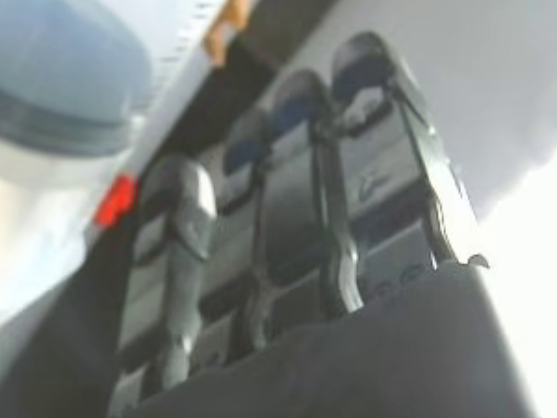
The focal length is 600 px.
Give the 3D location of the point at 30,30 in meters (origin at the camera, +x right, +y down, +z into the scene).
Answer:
(-0.056, -0.040, 0.133)

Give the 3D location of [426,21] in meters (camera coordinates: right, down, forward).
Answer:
(0.127, -0.163, 0.558)

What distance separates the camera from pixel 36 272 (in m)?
0.180

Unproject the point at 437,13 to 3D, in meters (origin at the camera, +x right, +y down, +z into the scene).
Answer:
(0.135, -0.167, 0.552)

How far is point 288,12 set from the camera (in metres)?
0.590

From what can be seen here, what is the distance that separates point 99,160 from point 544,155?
1.722 ft

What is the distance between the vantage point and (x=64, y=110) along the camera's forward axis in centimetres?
13.7

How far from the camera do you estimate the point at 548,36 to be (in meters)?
0.540

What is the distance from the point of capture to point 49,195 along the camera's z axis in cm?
15.3

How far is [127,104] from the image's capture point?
0.150 m

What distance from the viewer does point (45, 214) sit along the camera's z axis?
0.519 feet

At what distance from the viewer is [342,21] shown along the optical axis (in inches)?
22.81

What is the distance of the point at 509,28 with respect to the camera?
0.544 metres
